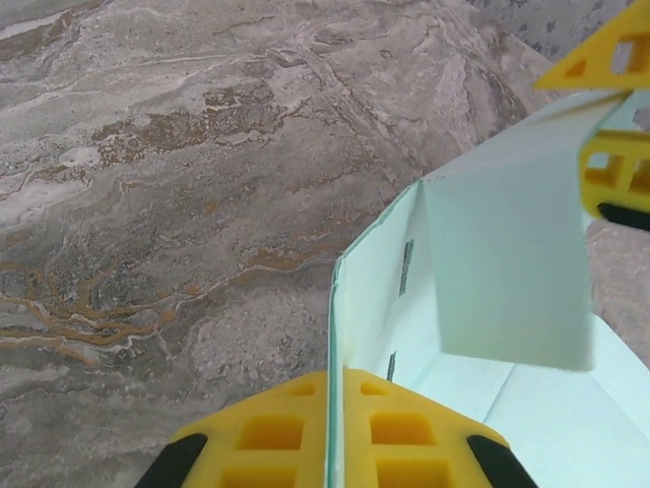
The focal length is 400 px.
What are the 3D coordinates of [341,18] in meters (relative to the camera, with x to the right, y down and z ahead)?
(0.011, -0.203, 0.357)

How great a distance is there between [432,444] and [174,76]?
25.2cm

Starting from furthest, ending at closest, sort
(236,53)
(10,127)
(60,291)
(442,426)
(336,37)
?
(336,37) → (236,53) → (10,127) → (60,291) → (442,426)

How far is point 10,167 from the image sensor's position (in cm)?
17.7

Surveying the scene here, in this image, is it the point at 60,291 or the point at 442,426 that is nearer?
the point at 442,426

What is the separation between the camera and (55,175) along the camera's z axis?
7.21 inches

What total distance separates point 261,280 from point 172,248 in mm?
44

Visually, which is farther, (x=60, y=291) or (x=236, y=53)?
(x=236, y=53)

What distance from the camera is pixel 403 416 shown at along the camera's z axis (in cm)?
7.0

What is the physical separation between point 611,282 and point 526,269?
263 millimetres

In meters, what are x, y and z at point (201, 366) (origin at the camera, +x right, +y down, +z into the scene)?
(-0.054, 0.051, 0.166)

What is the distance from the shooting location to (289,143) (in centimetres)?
25.2

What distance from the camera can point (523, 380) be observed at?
0.225 meters

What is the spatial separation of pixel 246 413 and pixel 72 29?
0.263m

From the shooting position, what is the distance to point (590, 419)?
224 millimetres

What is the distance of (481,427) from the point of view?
0.213ft

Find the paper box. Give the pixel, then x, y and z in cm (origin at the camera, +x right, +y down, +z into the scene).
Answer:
(508, 264), at (4.9, 0.6, 10.9)

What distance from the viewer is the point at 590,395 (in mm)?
233
